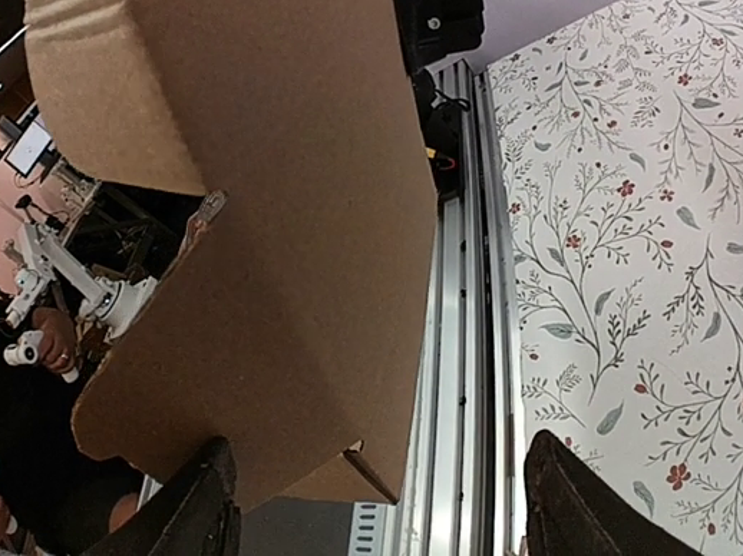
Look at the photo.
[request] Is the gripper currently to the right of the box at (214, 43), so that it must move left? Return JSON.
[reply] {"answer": true}
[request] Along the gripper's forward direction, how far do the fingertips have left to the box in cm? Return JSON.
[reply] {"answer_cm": 1.5}
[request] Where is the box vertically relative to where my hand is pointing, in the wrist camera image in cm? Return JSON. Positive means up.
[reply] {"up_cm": 8.1}
